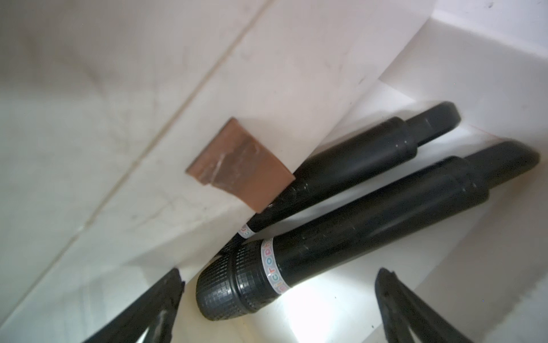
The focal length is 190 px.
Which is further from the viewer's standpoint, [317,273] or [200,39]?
[317,273]

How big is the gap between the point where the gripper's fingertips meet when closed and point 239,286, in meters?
0.047

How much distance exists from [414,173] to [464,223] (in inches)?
2.03

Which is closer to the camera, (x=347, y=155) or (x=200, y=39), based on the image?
(x=200, y=39)

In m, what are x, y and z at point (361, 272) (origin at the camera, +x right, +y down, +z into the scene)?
(0.066, 0.073, 0.148)

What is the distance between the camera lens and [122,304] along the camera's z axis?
0.095 m

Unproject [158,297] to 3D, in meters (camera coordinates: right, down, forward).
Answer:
(-0.048, 0.048, 0.078)

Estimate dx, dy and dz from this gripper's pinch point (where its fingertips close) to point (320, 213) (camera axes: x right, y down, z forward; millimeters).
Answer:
(37, -17, 69)

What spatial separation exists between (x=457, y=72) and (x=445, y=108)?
2.1 centimetres

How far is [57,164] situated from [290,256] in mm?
113

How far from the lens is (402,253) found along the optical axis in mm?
142

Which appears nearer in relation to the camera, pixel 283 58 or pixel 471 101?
pixel 283 58

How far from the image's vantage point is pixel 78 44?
3.8 centimetres

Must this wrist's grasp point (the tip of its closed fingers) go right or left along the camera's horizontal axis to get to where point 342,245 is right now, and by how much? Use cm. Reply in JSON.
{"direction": "right", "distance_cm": 4.1}

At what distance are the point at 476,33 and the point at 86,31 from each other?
6.36 inches

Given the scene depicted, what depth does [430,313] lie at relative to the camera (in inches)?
2.63

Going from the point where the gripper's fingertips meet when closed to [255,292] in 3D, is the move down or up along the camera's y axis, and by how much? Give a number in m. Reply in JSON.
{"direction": "down", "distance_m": 0.025}

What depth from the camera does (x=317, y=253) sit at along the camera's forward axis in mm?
122

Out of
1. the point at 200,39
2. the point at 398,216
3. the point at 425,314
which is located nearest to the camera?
the point at 200,39

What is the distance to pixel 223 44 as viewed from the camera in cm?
4.9

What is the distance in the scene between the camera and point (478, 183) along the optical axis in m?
0.110

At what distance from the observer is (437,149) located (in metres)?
0.151

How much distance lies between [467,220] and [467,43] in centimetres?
10.5

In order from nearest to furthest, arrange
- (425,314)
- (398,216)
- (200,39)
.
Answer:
(200,39) < (425,314) < (398,216)

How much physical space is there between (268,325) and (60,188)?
169 millimetres

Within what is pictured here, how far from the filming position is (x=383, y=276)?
0.089m

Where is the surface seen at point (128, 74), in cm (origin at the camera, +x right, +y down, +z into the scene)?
(-3.3, -2.0, 4.3)
